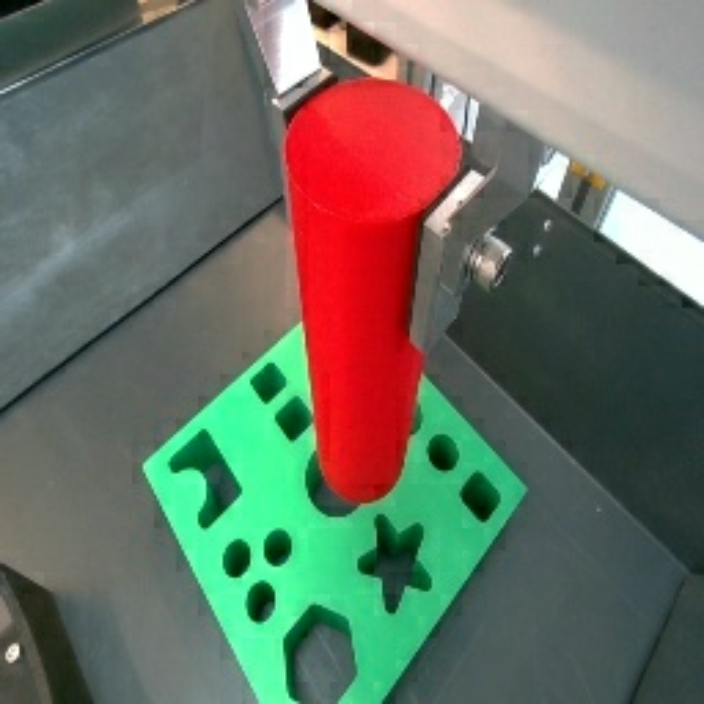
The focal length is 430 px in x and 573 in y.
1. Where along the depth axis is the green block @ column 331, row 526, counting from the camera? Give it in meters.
Roughly 0.344 m from the viewpoint.
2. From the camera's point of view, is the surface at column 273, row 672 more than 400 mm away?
no
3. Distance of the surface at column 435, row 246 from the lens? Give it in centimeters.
Estimated at 11.0 cm.
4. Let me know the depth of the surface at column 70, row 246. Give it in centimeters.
Roughly 47.6 cm from the viewpoint.
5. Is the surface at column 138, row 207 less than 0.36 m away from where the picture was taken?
no
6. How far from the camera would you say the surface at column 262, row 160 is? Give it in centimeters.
Roughly 58.8 cm from the viewpoint.
